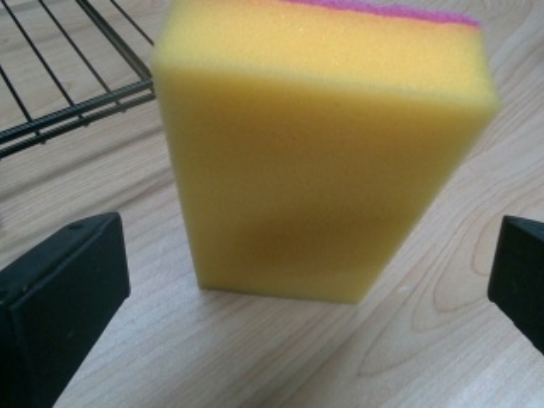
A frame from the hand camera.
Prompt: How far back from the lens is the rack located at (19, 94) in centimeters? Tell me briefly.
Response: Approximately 21.2 centimeters.

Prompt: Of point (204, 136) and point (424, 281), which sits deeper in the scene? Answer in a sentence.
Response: My answer is point (424, 281).

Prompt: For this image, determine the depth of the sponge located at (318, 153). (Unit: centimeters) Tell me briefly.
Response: Approximately 8.5 centimeters.

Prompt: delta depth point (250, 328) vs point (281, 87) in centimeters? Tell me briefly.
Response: Looks like 7.8 centimeters.

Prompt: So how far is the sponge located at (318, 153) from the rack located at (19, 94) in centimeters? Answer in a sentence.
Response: It's about 20.9 centimeters.

